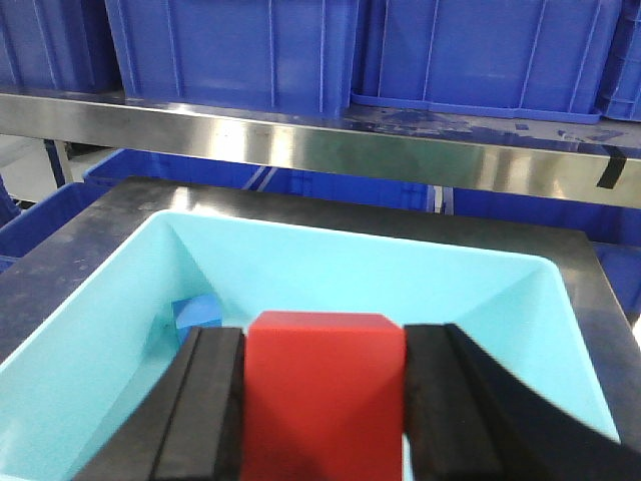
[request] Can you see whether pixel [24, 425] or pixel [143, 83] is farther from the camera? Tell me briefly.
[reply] Pixel [143, 83], by depth.
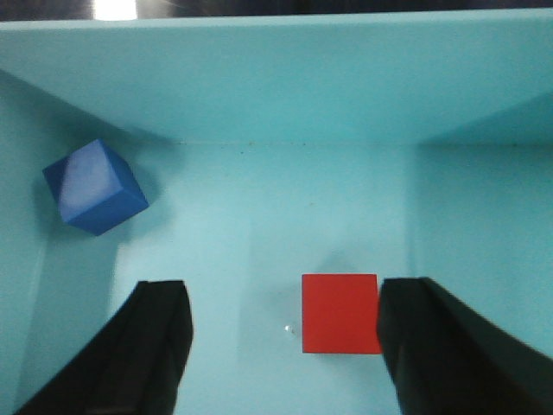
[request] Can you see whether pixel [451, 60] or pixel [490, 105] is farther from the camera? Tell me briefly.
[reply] Pixel [490, 105], by depth.
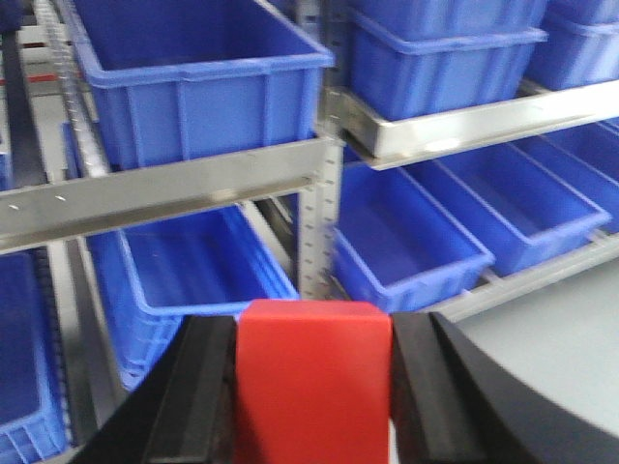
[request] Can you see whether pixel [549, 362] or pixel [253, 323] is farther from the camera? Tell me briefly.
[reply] Pixel [549, 362], by depth.
